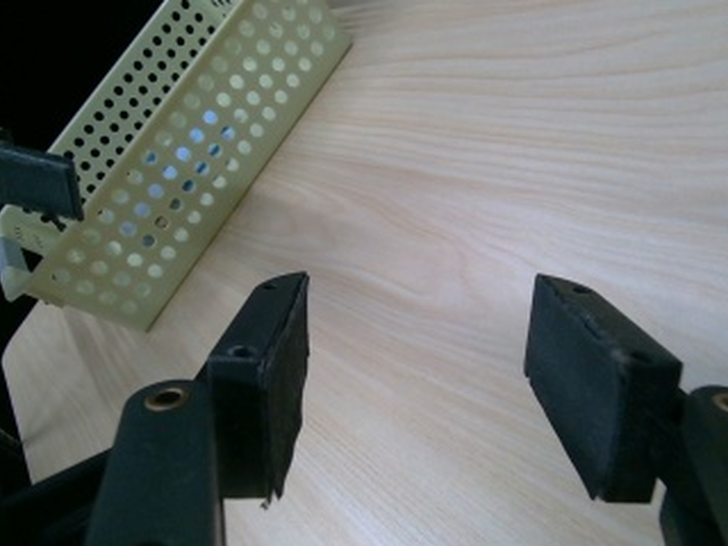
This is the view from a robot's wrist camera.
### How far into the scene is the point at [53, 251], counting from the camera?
291 mm

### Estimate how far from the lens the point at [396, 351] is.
211 mm

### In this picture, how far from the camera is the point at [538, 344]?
98 mm

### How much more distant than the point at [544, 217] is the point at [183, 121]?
117 mm

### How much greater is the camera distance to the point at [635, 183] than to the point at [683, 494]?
117 mm

